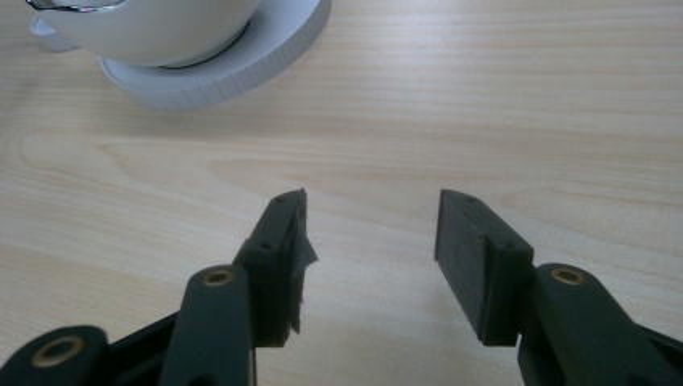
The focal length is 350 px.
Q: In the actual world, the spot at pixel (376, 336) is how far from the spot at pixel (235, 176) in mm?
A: 104
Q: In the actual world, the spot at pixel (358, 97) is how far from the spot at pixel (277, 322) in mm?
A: 141
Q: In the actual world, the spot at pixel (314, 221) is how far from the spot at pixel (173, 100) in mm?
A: 124
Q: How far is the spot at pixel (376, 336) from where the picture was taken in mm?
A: 128
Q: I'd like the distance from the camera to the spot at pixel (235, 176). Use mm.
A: 178
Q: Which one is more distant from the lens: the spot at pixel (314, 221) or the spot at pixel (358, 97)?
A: spot at pixel (358, 97)
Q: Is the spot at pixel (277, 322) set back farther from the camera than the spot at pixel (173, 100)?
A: no
